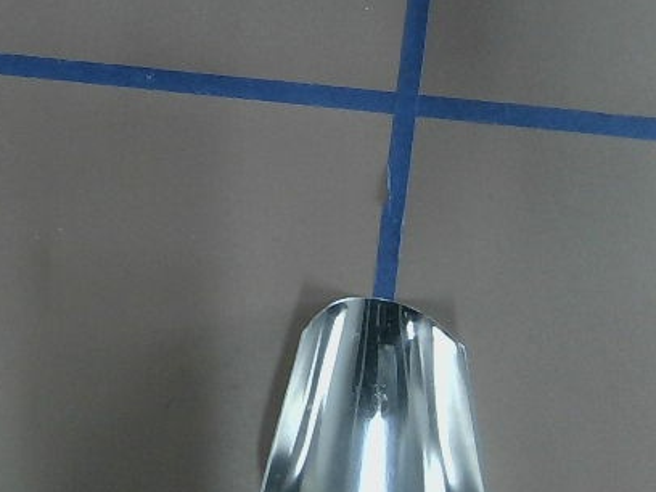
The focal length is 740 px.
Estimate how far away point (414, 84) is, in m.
0.337
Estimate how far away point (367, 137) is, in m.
0.339
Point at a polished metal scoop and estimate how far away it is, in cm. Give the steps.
Position in the image: (373, 446)
Edges: (274, 436), (475, 436)
Span in pixels = 475 − 274 = 201 px
Physical span ≈ 8.7 cm
Distance from the camera = focal length × physical span / span in pixels = 740 × 8.7 / 201 = 32.0 cm
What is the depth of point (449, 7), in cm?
33.5
